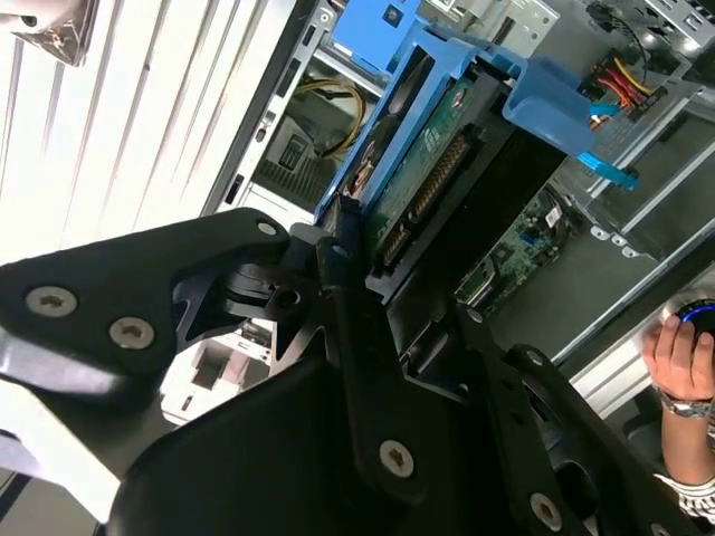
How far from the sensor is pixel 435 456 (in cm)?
7.4

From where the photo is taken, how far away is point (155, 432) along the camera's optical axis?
65mm

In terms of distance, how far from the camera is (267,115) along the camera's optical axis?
0.994 ft

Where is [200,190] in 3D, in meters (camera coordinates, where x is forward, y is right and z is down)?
(0.328, -0.115, -0.056)

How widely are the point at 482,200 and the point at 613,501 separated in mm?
74

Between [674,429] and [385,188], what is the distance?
771 millimetres

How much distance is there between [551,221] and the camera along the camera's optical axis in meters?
0.418

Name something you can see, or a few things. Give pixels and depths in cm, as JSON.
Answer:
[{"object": "disk", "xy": [430, 168], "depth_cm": 12.2}]

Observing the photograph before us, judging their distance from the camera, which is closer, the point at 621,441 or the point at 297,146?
the point at 621,441

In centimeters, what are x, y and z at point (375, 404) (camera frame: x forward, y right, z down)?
(7.1, 0.3, 2.2)

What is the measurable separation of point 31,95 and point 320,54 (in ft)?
1.231

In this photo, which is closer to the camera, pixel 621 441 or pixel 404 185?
pixel 621 441

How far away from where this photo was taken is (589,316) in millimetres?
397

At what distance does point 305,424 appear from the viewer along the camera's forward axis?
70 mm

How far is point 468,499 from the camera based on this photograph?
0.069m

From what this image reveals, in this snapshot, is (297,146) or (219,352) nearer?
(297,146)

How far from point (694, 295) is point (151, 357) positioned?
0.668m

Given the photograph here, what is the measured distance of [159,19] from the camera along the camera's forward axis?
1.396 feet
